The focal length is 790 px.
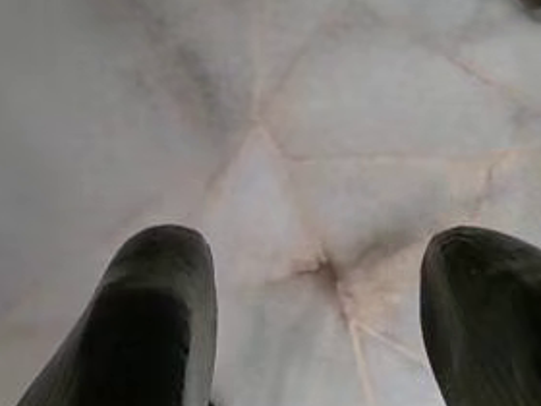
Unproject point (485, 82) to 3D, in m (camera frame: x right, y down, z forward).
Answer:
(0.191, -0.107, 0.713)

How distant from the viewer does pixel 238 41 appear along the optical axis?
71.1cm

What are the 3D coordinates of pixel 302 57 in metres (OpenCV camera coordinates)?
(0.028, -0.132, 0.710)

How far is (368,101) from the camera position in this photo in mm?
704

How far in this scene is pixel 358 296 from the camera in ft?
2.190

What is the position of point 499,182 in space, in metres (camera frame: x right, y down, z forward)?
(0.197, -0.017, 0.695)

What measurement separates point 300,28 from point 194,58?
101mm

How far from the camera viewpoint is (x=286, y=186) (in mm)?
685

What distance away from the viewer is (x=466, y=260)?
0.090m

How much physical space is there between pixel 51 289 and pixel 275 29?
12.10 inches

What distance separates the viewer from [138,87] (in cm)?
69.9

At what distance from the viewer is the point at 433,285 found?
10.0 cm

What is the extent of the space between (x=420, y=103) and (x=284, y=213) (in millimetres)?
157

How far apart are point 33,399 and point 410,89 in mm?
669

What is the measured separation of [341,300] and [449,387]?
57.8 cm

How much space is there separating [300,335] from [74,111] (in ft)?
0.926

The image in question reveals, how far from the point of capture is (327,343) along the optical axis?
658mm

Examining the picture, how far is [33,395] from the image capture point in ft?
0.221
